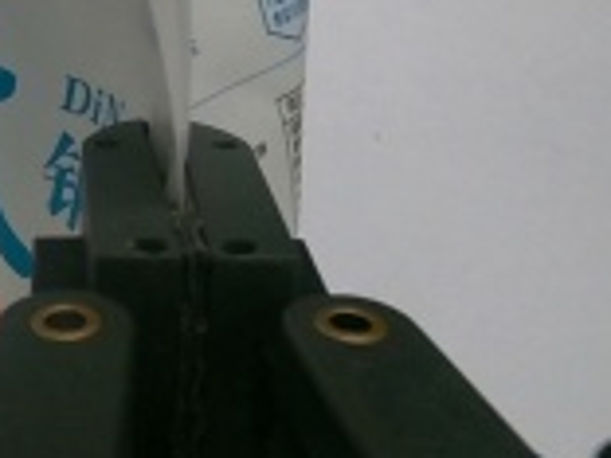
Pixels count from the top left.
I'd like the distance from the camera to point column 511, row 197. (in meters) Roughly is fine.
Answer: 0.32 meters.
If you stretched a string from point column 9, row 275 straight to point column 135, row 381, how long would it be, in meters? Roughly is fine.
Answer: 0.09 meters.
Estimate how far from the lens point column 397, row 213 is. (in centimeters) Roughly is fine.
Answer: 29 centimeters.
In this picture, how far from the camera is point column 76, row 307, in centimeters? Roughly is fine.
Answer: 8 centimeters.
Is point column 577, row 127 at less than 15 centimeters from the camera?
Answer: No.
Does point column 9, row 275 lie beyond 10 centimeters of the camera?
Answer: Yes.
